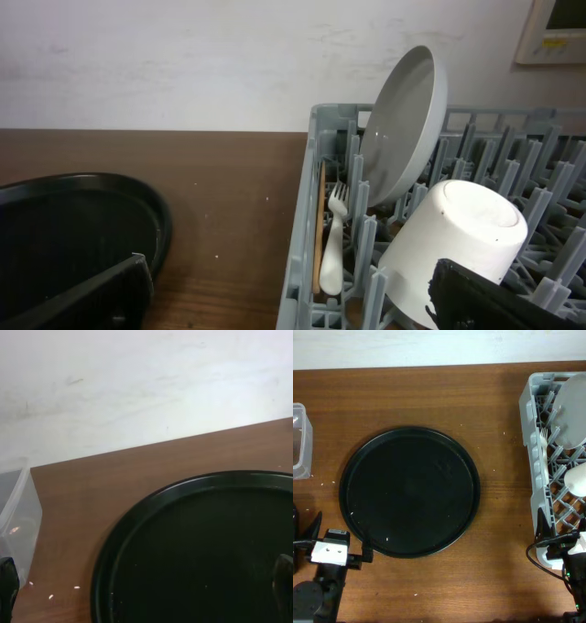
is the surface at (110,97) further away than 100 cm from cam
No.
What's the distance to the surface at (276,63) from the camera position (centimetres)? Digits only.
56.2
What's the camera depth reading for the small cup near (452,248) (centimetres)? Digits only.
17.3
Determine the additional camera distance of the surface at (288,288) over the surface at (458,306). Use centimetres. Digits only.
9.0
the camera and the surface at (243,80) more than 20 cm apart?
Yes.
